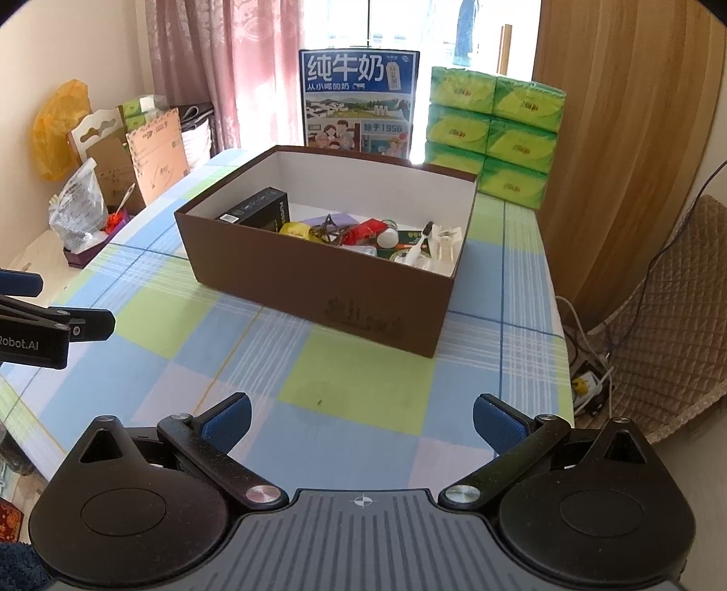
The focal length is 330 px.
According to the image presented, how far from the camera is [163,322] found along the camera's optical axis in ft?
1.310

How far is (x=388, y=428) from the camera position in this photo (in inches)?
12.18

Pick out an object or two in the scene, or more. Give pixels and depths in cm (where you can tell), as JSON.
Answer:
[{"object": "brown cardboard box", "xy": [318, 291], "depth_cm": 35.9}, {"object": "red packet", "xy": [363, 232], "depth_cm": 46.4}, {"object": "checked tablecloth", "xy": [345, 377], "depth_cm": 35.0}, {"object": "toothbrush", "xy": [420, 243], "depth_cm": 49.5}, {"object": "quilted chair", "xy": [659, 327]}, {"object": "black carton", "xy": [254, 210], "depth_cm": 43.1}]

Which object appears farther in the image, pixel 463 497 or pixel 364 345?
pixel 364 345

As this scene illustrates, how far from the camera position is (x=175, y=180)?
1322mm

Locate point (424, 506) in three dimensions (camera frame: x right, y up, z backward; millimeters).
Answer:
(11, -35, -54)

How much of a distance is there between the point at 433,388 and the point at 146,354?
1.131ft

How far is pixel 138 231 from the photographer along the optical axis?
1.825 feet

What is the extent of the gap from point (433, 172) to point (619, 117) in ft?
1.687

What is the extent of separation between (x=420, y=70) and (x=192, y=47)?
1578 millimetres

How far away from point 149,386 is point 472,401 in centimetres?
35.8

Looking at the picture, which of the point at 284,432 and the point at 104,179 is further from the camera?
the point at 104,179

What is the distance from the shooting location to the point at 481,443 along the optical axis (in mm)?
296

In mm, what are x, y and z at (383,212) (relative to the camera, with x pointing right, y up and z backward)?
(35, 166, -541)

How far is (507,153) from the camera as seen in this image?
558 mm

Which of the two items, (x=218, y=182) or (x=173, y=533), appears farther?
(x=218, y=182)

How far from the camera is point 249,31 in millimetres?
1159

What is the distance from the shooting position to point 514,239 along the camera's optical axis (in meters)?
0.532
